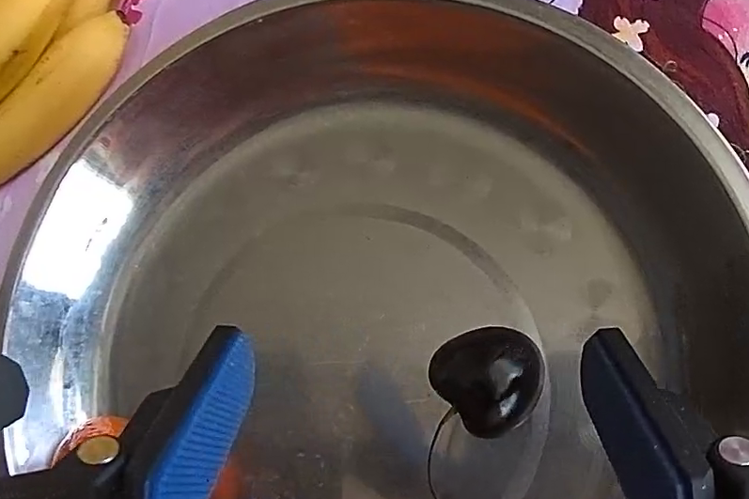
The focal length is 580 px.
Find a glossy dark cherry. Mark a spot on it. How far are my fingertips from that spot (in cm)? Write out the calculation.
Where the fingertips would meet: pixel (416, 338), depth ≈ 12.9 cm
Glossy dark cherry: pixel (490, 392), depth ≈ 12.7 cm
Forward = object depth - fingertip depth = 12.7 - 12.9 = -0.2 cm
Right of the fingertips ≈ 1.7 cm
Down from the fingertips ≈ 1.3 cm
Straight-line distance = √(forward² + right² + down²) = √((-0.2)² + 1.7² + 1.3²) = 2.1 cm
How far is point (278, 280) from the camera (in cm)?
17.1
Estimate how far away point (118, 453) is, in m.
0.070
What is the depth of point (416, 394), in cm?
15.0
